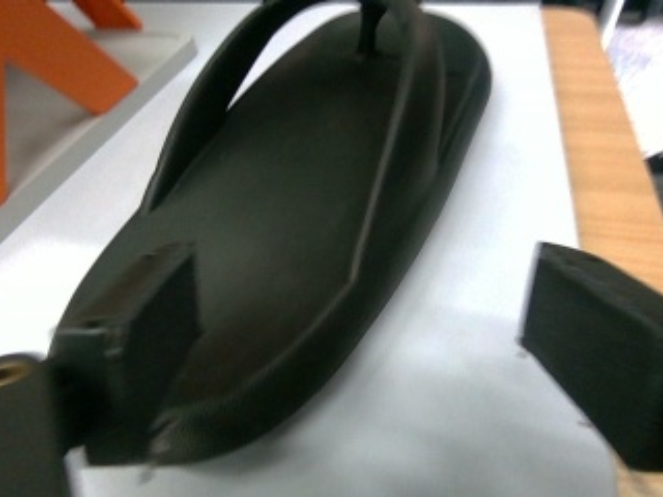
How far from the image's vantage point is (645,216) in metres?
0.20

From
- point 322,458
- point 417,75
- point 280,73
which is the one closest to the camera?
point 322,458

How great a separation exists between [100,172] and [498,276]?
0.19m

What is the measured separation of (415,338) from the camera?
0.14 metres

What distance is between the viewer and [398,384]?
0.13 meters

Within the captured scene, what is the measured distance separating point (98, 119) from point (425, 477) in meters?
0.23

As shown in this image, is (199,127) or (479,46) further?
(479,46)

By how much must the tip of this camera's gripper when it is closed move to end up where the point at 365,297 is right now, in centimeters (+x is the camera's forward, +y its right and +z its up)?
(1.9, 0.5, -0.8)

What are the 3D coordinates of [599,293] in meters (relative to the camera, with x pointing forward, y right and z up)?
(0.075, 0.044, -0.007)

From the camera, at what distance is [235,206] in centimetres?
16.3

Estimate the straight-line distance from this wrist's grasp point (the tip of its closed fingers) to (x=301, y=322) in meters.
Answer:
0.02

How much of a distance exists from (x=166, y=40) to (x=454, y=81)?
0.672 ft

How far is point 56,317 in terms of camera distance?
157 millimetres

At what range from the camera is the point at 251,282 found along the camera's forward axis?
13.8cm

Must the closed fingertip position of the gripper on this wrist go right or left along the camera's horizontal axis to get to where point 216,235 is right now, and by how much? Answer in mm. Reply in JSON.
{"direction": "left", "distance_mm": 44}

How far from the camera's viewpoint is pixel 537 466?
0.381 feet

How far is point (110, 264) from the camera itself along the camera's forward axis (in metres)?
0.14

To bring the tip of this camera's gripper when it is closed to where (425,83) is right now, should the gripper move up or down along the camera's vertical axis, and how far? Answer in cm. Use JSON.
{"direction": "up", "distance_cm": 6.5}

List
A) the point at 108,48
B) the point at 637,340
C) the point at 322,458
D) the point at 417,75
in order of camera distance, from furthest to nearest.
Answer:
the point at 108,48 → the point at 417,75 → the point at 322,458 → the point at 637,340

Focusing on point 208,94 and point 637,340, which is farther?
point 208,94

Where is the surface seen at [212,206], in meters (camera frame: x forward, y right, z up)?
(0.163, -0.044, 0.015)

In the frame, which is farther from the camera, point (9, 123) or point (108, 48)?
point (108, 48)

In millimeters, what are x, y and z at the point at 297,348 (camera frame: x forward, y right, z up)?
(117, -9, -26)

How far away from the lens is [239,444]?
0.11 meters

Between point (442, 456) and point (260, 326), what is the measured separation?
6.0 cm

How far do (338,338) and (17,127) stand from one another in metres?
0.23
